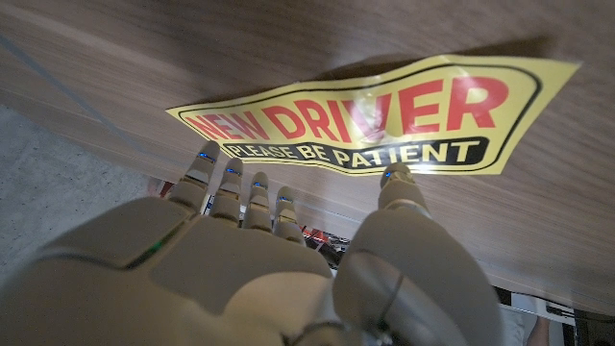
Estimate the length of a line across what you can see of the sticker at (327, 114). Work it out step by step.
Physical size ≈ 26.4 cm
Opposite edges: (174, 116), (538, 113)
Size in pixels = √((538 − 174)² + (116 − 113)²) = 364 px
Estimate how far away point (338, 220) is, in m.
0.448
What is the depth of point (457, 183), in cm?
18.0
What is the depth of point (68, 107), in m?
0.274
